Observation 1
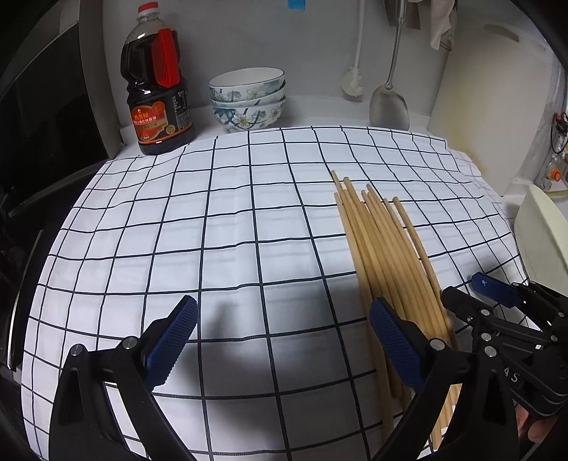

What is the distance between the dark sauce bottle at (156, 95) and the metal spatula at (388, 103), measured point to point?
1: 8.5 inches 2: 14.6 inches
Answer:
2
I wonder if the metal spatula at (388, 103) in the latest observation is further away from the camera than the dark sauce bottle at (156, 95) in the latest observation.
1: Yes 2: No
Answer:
1
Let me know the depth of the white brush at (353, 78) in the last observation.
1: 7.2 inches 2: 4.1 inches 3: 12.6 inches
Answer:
3
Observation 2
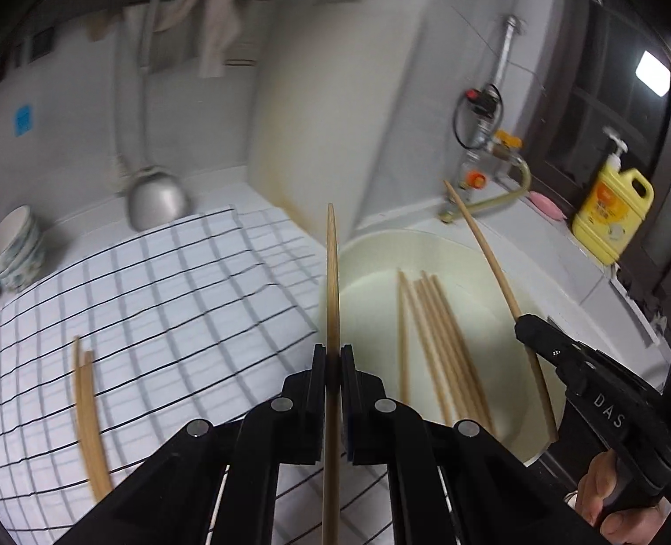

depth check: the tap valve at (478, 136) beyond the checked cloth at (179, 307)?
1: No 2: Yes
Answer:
2
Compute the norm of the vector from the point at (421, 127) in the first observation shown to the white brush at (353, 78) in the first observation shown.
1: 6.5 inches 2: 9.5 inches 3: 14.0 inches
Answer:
2
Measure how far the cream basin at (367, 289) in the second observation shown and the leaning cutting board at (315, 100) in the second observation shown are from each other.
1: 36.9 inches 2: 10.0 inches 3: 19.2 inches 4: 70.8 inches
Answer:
2
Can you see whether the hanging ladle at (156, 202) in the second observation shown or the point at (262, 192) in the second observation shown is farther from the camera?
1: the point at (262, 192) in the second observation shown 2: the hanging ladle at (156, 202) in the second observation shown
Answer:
1
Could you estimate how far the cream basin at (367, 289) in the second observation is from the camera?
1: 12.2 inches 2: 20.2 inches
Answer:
1
